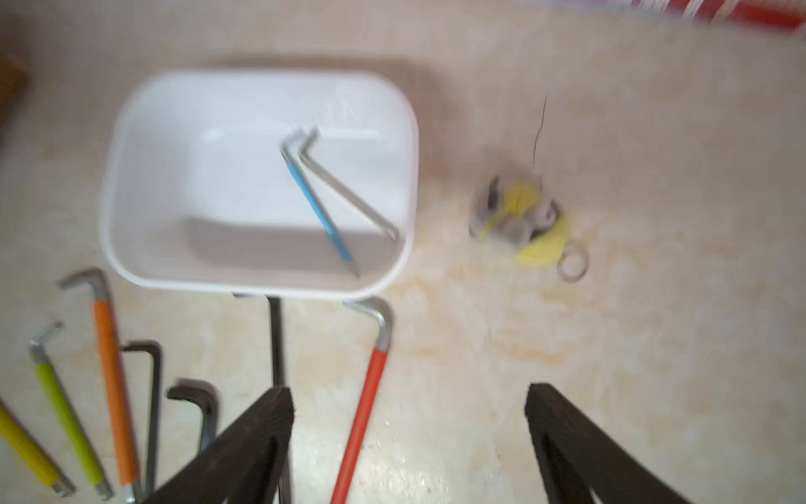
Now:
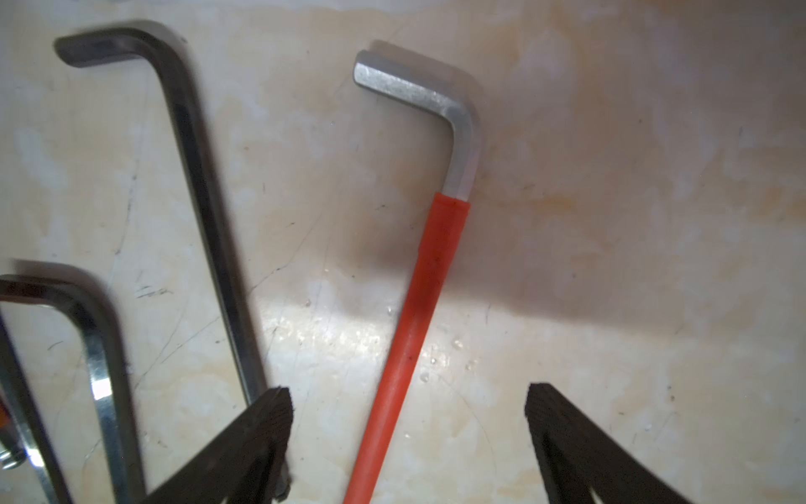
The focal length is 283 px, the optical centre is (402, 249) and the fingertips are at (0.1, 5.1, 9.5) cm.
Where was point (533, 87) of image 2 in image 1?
[412, 306]
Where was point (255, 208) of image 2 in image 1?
[296, 353]
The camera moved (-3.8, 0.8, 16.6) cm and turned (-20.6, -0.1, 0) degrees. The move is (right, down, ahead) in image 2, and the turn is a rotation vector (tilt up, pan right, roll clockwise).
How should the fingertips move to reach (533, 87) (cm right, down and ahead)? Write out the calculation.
In image 1: (412, 306)
Lens distortion: small
With the camera's turn undone = (412, 306) rotated by (20.6, 0.1, 0) degrees = (412, 203)
Shift in x = 412 - 533 = -121 px
Pixels from centre = 412 - 402 = 10 px
Depth = (focal length * move right - pixels from centre * move ahead) / shift = (283 * (-3.8) - 10 * 16.6) / (-121) = (-1075.4 - 166) / (-121) = -1241.4 / (-121) = 10.3 cm
Right of the camera: about 4.8 cm
Down from the camera: about -5.5 cm
Offset = (right, down, depth) - fingertips = (4.8, -5.5, 10.3) - (0.1, 5.1, 9.5) = (4.7, -10.6, 0.8) cm
Between the fingers? no
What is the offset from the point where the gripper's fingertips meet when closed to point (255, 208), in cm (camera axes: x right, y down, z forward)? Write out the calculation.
In image 1: (296, 353)
Lens distortion: small
With the camera's turn undone = (296, 353) rotated by (20.6, 0.1, 0) degrees = (303, 247)
Shift in x = 303 - 255 = 48 px
Pixels from centre = 303 - 402 = -99 px
Depth = (focal length * move right - pixels from centre * move ahead) / shift = (283 * (-3.8) - (-99) * 16.6) / 48 = (-1075.4 - (-1643.4)) / 48 = 568 / 48 = 11.8 cm
Right of the camera = (x - centre x) * depth / focal length = (255 - 402) * 11.8 / 283 = -6.1 cm
Down from the camera = (y - centre y) * depth / focal length = (208 - 249) * 11.8 / 283 = -1.7 cm
Offset = (right, down, depth) - fingertips = (-6.1, -1.7, 11.8) - (0.1, 5.1, 9.5) = (-6.2, -6.8, 2.3) cm
Between the fingers? no
